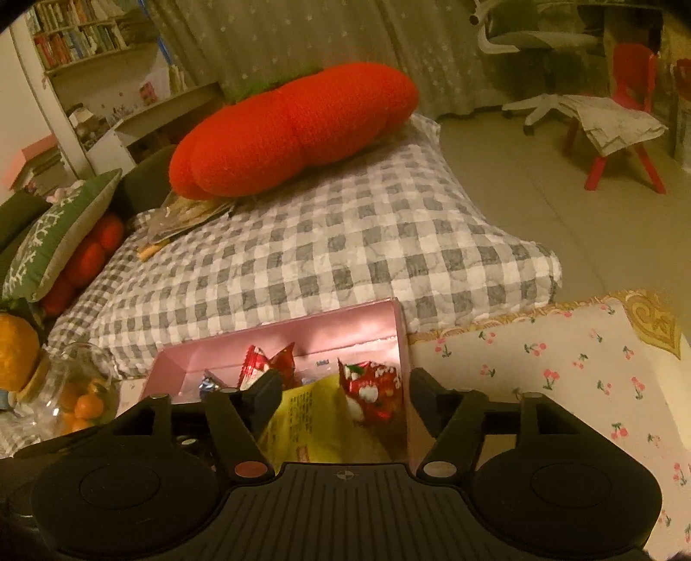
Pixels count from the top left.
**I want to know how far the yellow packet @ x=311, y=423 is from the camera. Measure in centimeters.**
17.9 centimeters

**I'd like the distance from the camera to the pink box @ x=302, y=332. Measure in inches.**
10.8 inches

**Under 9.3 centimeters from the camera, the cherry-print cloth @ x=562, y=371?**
no

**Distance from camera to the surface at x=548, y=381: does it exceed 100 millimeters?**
yes

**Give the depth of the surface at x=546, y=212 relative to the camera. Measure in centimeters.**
80.4 centimeters

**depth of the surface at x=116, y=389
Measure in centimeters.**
35.3 centimeters

